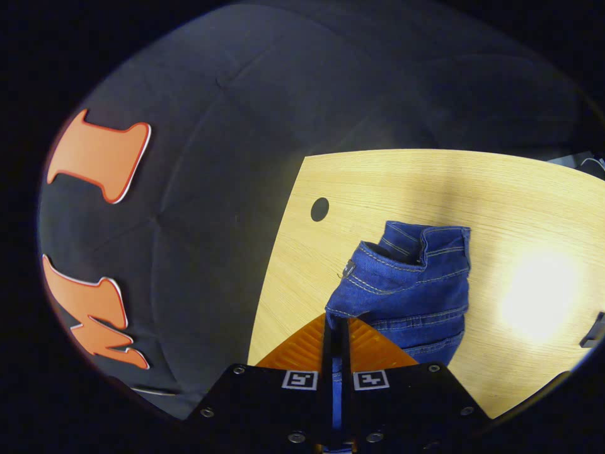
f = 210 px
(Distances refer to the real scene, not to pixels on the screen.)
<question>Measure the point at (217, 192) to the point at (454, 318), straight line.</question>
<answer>45.5 cm.</answer>
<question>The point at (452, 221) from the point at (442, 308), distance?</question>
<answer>13.6 cm.</answer>
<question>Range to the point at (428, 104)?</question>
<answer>43.4 cm.</answer>
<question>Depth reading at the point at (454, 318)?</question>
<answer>13.6 cm.</answer>
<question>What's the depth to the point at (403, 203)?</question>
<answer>27.7 cm.</answer>
